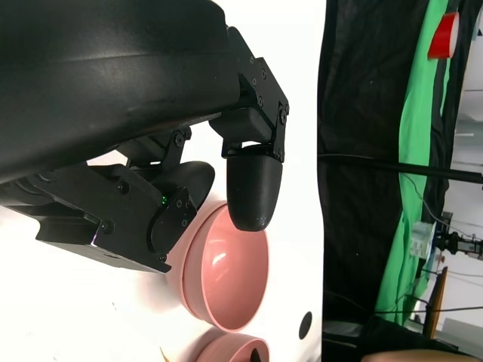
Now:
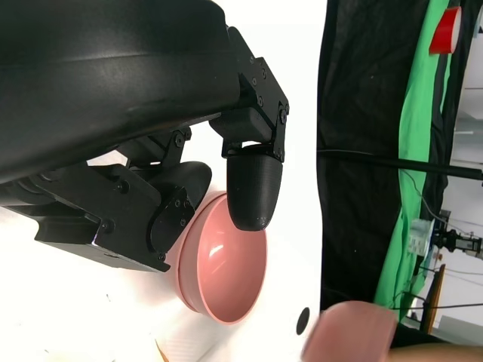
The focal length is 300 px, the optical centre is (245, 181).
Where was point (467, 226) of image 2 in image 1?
[469, 228]
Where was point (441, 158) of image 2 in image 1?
[441, 161]
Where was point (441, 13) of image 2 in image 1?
[439, 18]
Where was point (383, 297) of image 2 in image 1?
[385, 300]
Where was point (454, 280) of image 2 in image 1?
[457, 282]
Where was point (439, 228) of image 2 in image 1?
[441, 231]
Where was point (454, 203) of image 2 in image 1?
[456, 204]
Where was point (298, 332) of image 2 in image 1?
[301, 337]
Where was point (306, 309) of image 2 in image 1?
[309, 313]
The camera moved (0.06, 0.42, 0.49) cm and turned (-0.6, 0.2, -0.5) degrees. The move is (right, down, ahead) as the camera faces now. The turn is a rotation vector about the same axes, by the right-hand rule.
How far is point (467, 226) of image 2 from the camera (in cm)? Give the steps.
Same point in image 1: (469, 228)
Lens distortion: small
Corrected for the turn = (469, 228) rotated by (0.6, -0.2, 0.5) degrees = (467, 227)
Parallax in y = 227 − 226 = 1 px, too small to triangulate
Depth ≈ 180.3 cm
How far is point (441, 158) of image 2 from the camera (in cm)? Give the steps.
Same point in image 1: (441, 161)
Lens distortion: small
Corrected for the turn = (441, 161) rotated by (0.6, -0.2, 0.5) degrees = (440, 160)
Parallax in y = 160 − 158 = 2 px, too small to triangulate
Depth ≈ 105.8 cm
